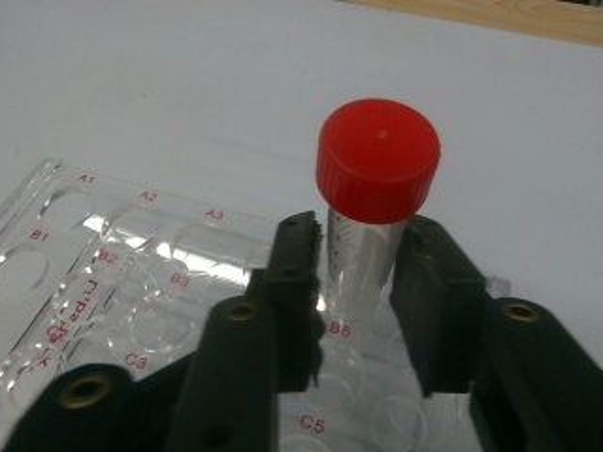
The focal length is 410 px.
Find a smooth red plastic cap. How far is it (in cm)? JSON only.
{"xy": [379, 138], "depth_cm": 5.6}
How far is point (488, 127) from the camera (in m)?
0.247
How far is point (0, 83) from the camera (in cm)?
27.3
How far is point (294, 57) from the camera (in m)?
0.285
